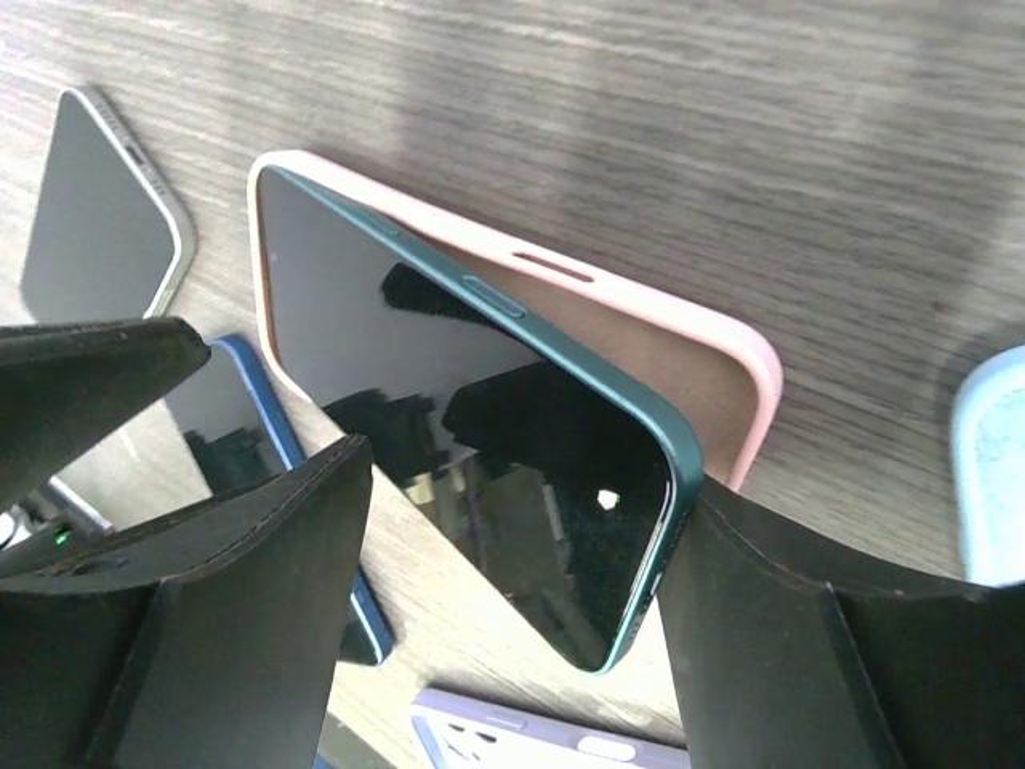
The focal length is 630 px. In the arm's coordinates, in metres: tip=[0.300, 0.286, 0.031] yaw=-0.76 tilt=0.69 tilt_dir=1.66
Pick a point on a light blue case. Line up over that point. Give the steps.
Light blue case: pixel (987, 420)
Spot straight below the gripper: (503, 459)
Error right in the picture: about 0.088 m
Error up in the picture: about 0.031 m
Picture right, in the arm's axes = (cos(yaw), sin(yaw)) = (cos(-0.76), sin(-0.76)) = (0.725, -0.689)
Picture up, in the arm's axes = (-sin(yaw), cos(yaw)) = (0.689, 0.725)
Move = error right * picture right + error up * picture up = 0.088 * (0.725, -0.689) + 0.031 * (0.689, 0.725) = (0.085, -0.038) m
Goal = tip + move = (0.300, 0.286) + (0.085, -0.038) = (0.385, 0.248) m
Distance to move = sqrt(0.085^2 + (-0.038)^2) = 0.093 m
Lined up before the move (within 0.02 m)? 0.093 >= 0.02, so no
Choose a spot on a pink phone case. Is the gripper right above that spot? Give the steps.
Pink phone case: pixel (702, 359)
Spot straight below the gripper: (503, 459)
Error right in the picture: about 0.040 m
Error up in the picture: about 0.032 m
Picture right, in the arm's axes = (cos(yaw), sin(yaw)) = (cos(-0.76), sin(-0.76)) = (0.725, -0.689)
Picture up, in the arm's axes = (-sin(yaw), cos(yaw)) = (0.689, 0.725)
Move = error right * picture right + error up * picture up = 0.040 * (0.725, -0.689) + 0.032 * (0.689, 0.725) = (0.051, -0.004) m
Goal = tip + move = (0.300, 0.286) + (0.051, -0.004) = (0.351, 0.282) m
Distance to move = sqrt(0.051^2 + (-0.004)^2) = 0.051 m
Lined up (within 0.02 m)? 0.051 >= 0.02, so no
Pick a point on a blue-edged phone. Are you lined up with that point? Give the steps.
Blue-edged phone: pixel (244, 444)
Spot straight below the gripper: (503, 459)
Error right in the picture: about -0.135 m
Error up in the picture: about -0.048 m (as if seen from straight overhead; perspective puts the point's pixel above the landing spot)
Picture right, in the arm's axes = (cos(yaw), sin(yaw)) = (cos(-0.76), sin(-0.76)) = (0.725, -0.689)
Picture up, in the arm's axes = (-sin(yaw), cos(yaw)) = (0.689, 0.725)
Move = error right * picture right + error up * picture up = -0.135 * (0.725, -0.689) + (-0.048) * (0.689, 0.725) = (-0.131, 0.058) m
Goal = tip + move = (0.300, 0.286) + (-0.131, 0.058) = (0.169, 0.344) m
Distance to move = sqrt((-0.131)^2 + 0.058^2) = 0.143 m
Lined up (within 0.02 m)? 0.143 >= 0.02, so no
